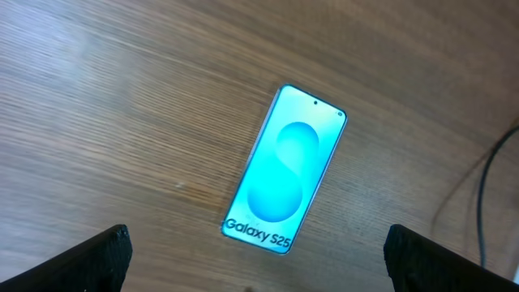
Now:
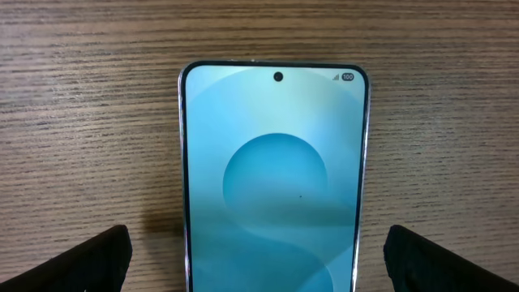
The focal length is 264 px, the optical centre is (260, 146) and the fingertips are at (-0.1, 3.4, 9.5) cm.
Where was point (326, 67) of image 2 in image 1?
[333, 107]
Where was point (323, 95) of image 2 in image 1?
[328, 117]
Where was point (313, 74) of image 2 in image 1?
[328, 107]
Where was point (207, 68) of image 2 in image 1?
[292, 88]
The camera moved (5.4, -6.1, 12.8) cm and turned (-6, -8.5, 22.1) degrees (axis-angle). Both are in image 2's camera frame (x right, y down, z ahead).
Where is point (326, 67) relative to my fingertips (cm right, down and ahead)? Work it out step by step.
Match in image 1: (333, 107)
Lens distortion: small
Without the rotation = (333, 107) rotated by (6, 8.5, -22.1) degrees = (351, 41)
Parallax in y = 41 − 67 = -26 px
Pixels from centre = 41 − 146 = -105 px
Depth = (focal length × move down − pixels from centre × move ahead) ÷ parallax = (264 × (-6.1) − (-105) × 12.8) ÷ (-26) = (-1610.4 − (-1344)) ÷ (-26) = -266.4 ÷ (-26) = 10.2 cm
Right of the camera = (x − centre x) × depth ÷ focal length = (326 − 260) × 10.2 ÷ 264 = 2.5 cm
Down from the camera = (y − centre y) × depth ÷ focal length = (67 − 146) × 10.2 ÷ 264 = -3.1 cm
From the fingertips = (right, down, depth) − fingertips = (2.5, -3.1, 10.2) − (-0.1, 3.4, 9.5) = (2.6, -6.5, 0.7) cm
Between the fingers? no
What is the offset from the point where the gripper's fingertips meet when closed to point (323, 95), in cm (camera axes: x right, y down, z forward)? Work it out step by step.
Match in image 1: (328, 117)
Lens distortion: small
Without the rotation = (328, 117) rotated by (6, 8.5, -22.1) degrees = (350, 54)
Parallax in y = 54 − 95 = -41 px
Pixels from centre = 54 − 146 = -92 px
Depth = (focal length × move down − pixels from centre × move ahead) ÷ parallax = (264 × (-6.1) − (-92) × 12.8) ÷ (-41) = (-1610.4 − (-1177.6)) ÷ (-41) = -432.8 ÷ (-41) = 10.6 cm
Right of the camera = (x − centre x) × depth ÷ focal length = (323 − 260) × 10.6 ÷ 264 = 2.5 cm
Down from the camera = (y − centre y) × depth ÷ focal length = (95 − 146) × 10.6 ÷ 264 = -2.0 cm
From the fingertips = (right, down, depth) − fingertips = (2.5, -2.0, 10.6) − (-0.1, 3.4, 9.5) = (2.6, -5.4, 1.1) cm
Between the fingers? no
